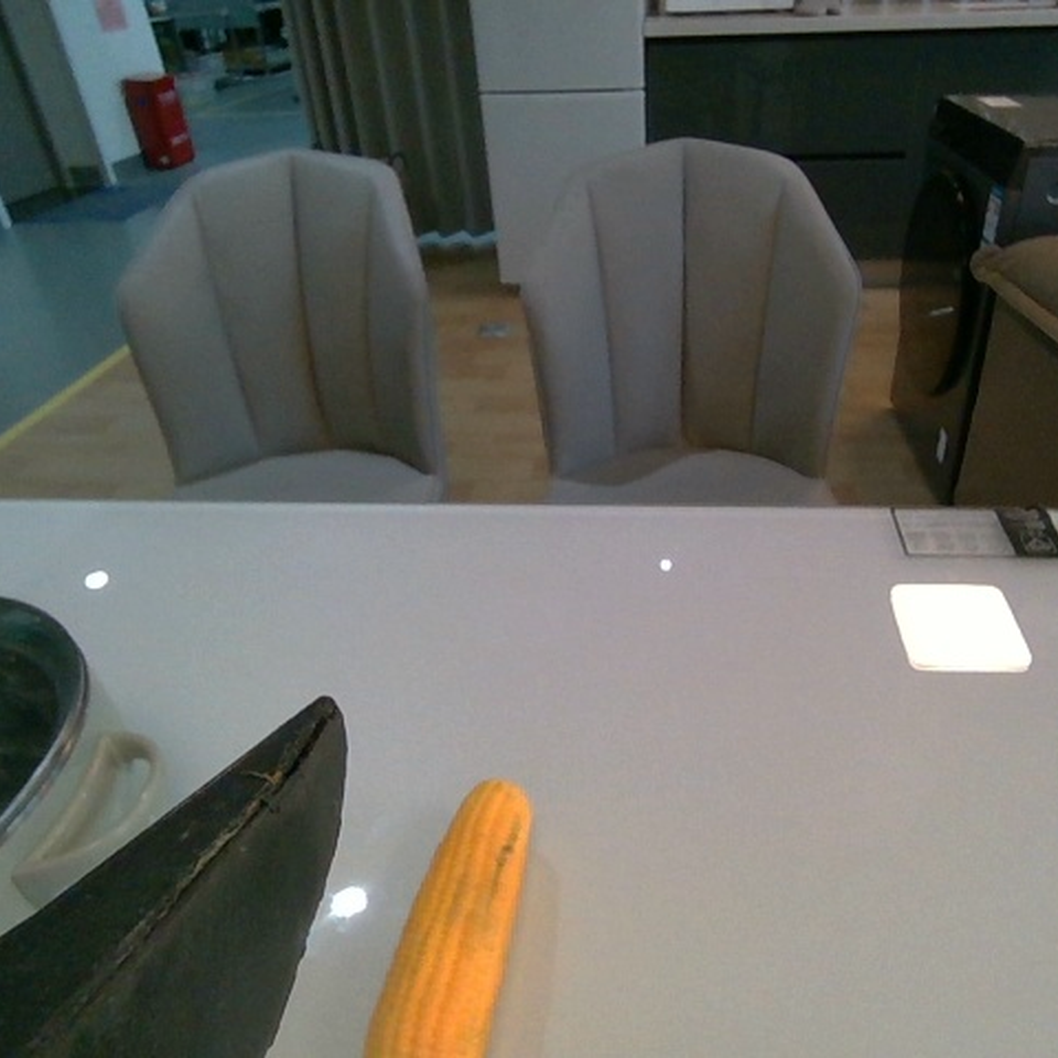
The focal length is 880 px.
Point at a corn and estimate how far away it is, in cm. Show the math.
Position in the image: (459, 929)
Opposite edges: (411, 912), (511, 937)
Size in the image = √((511 − 411)² + (937 − 912)²) = 103 px
Real size ≈ 4.6 cm
Depth = focal length × real size ÷ size in the image = 880 × 4.6 ÷ 103 = 39.3 cm
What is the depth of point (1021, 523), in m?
0.77
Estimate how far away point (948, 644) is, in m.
0.65
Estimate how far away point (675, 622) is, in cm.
67.1
